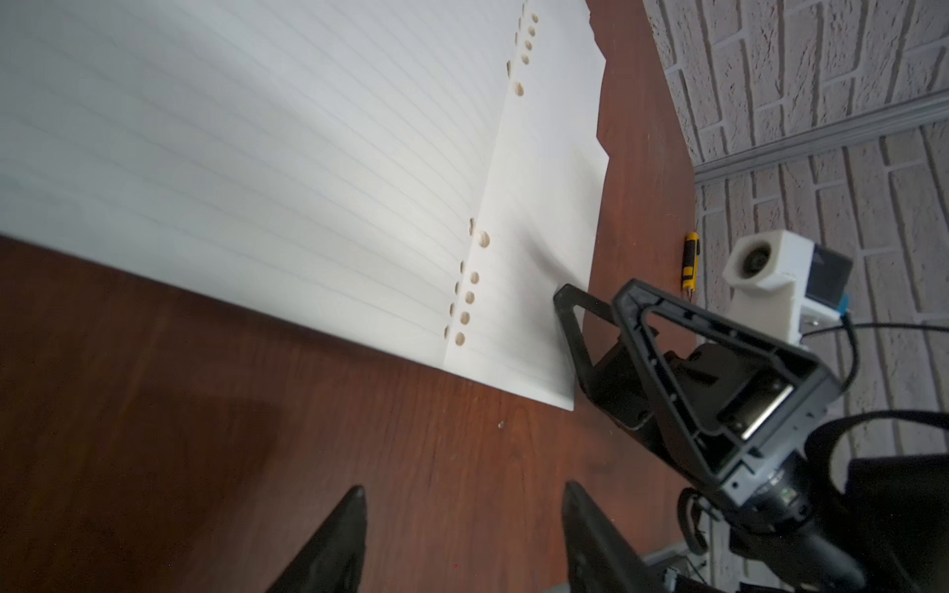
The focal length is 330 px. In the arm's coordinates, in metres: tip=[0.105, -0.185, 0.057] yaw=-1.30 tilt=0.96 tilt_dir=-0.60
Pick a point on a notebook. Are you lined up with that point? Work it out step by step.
Notebook: pixel (344, 165)
Spot straight below the gripper: (372, 452)
Gap right in the image ≈ -0.017 m
Gap up in the image ≈ 0.101 m
Image right, in the arm's axes = (cos(yaw), sin(yaw)) = (cos(-1.30), sin(-1.30)) = (0.267, -0.964)
Image up, in the arm's axes = (-sin(yaw), cos(yaw)) = (0.964, 0.267)
Move = gap right · image right + gap up · image up = -0.017 · (0.267, -0.964) + 0.101 · (0.964, 0.267) = (0.093, 0.043) m
Target = tip + move = (0.105, -0.185) + (0.093, 0.043) = (0.198, -0.142) m
Length of the move = √(0.093² + 0.043²) = 0.102 m
Lined up (within 0.02 m)? 0.102 ≥ 0.02, so no
